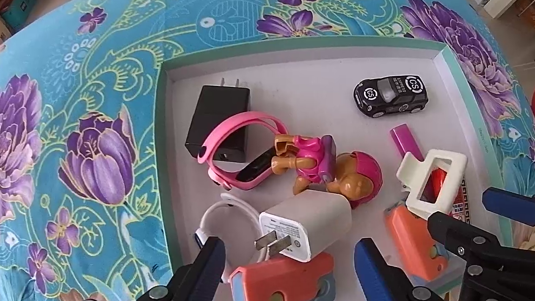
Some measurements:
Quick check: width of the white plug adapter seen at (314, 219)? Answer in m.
0.048
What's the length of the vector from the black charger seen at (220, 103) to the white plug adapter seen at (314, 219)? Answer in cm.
10.4
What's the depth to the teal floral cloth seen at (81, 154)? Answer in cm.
18.2
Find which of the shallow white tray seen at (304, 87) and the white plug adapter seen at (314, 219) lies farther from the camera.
shallow white tray
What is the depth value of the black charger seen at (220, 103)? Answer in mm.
177
